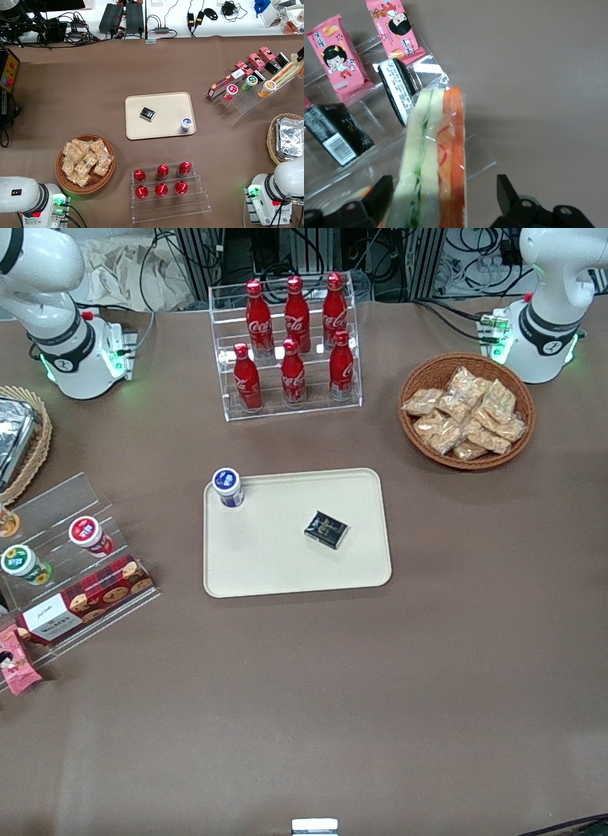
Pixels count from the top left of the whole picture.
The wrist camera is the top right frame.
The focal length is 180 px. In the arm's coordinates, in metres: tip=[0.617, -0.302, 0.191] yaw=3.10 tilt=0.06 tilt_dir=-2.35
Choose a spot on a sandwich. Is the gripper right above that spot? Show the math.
Sandwich: at (437, 166)
Going straight down, the gripper lands at: (446, 177)
Gap right in the image ≈ -0.006 m
Gap up in the image ≈ 0.017 m
Image right, in the arm's axes = (cos(yaw), sin(yaw)) = (cos(3.10), sin(3.10)) = (-0.999, 0.042)
Image up, in the arm's axes = (-sin(yaw), cos(yaw)) = (-0.042, -0.999)
Move = gap right * image right + gap up * image up = -0.006 * (-0.999, 0.042) + 0.017 * (-0.042, -0.999) = (0.005, -0.017) m
New position = tip + move = (0.617, -0.302) + (0.005, -0.017) = (0.622, -0.319) m
Distance to move = sqrt(0.005^2 + (-0.017)^2) = 0.018 m
Lined up (within 0.02 m)? 0.018 < 0.02, so yes
